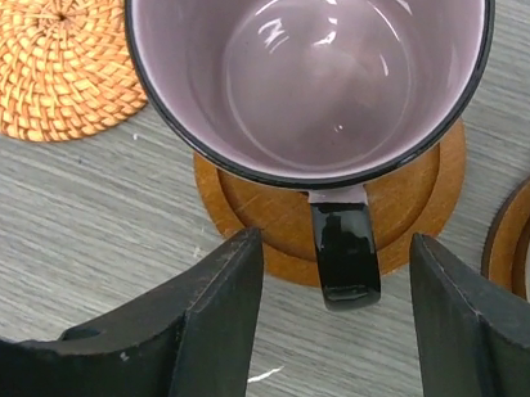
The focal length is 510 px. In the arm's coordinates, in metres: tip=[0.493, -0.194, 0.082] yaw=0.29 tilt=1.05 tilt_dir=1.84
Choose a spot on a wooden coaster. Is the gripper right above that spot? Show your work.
Wooden coaster: pixel (411, 212)
Where the gripper would land: (333, 242)
Error right in the image ≈ 0.032 m
Error up in the image ≈ 0.014 m
Image right, in the arm's axes = (cos(yaw), sin(yaw)) = (cos(0.29), sin(0.29)) = (0.958, 0.286)
Image up, in the arm's axes = (-sin(yaw), cos(yaw)) = (-0.286, 0.958)
Move = error right × image right + error up × image up = 0.032 × (0.958, 0.286) + 0.014 × (-0.286, 0.958) = (0.027, 0.023) m
Goal = tip + move = (0.493, -0.194) + (0.027, 0.023) = (0.520, -0.171) m
Length of the move = √(0.027² + 0.023²) = 0.035 m
Lined up (within 0.02 m)? 0.035 ≥ 0.02, so no
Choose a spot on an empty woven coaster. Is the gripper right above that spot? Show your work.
Empty woven coaster: pixel (39, 22)
Where the gripper would land: (333, 242)
Error right in the image ≈ -0.125 m
Error up in the image ≈ 0.094 m
Image right, in the arm's axes = (cos(yaw), sin(yaw)) = (cos(0.29), sin(0.29)) = (0.958, 0.286)
Image up, in the arm's axes = (-sin(yaw), cos(yaw)) = (-0.286, 0.958)
Move = error right × image right + error up × image up = -0.125 × (0.958, 0.286) + 0.094 × (-0.286, 0.958) = (-0.147, 0.054) m
Goal = tip + move = (0.493, -0.194) + (-0.147, 0.054) = (0.346, -0.140) m
Length of the move = √((-0.147)² + 0.054²) = 0.157 m
Lined up (within 0.02 m)? 0.157 ≥ 0.02, so no
